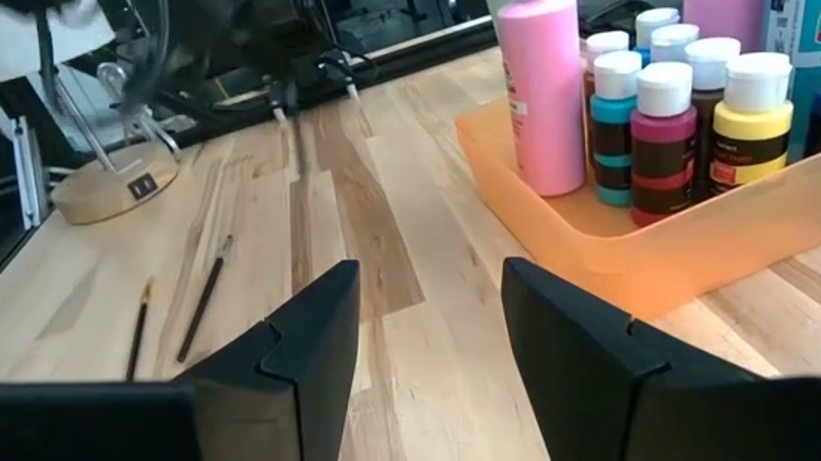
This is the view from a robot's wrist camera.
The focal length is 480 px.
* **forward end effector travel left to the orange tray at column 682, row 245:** 10.6 cm
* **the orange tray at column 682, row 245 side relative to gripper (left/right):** right
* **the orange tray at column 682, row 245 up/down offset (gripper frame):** down: 4.6 cm
